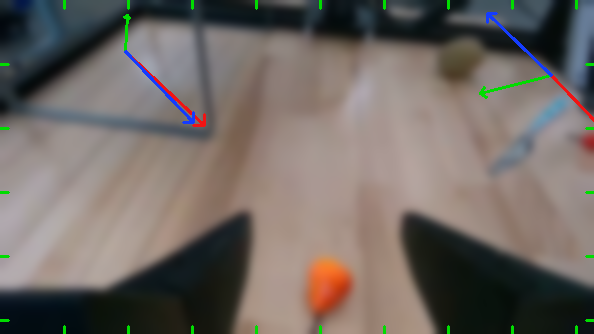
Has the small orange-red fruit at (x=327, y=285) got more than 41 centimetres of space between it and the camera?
nope
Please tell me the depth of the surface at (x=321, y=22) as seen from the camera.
Its depth is about 55.7 centimetres.
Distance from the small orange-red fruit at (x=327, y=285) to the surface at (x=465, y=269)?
I'd say 14.4 centimetres.
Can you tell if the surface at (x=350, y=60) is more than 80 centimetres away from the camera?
nope
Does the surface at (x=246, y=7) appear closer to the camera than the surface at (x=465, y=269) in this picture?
nope
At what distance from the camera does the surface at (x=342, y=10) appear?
About 55.7 centimetres.
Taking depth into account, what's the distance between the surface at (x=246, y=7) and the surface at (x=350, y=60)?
About 24.6 centimetres.
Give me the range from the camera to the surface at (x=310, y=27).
56.2 centimetres from the camera.
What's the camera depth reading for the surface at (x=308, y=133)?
Around 35.8 centimetres.
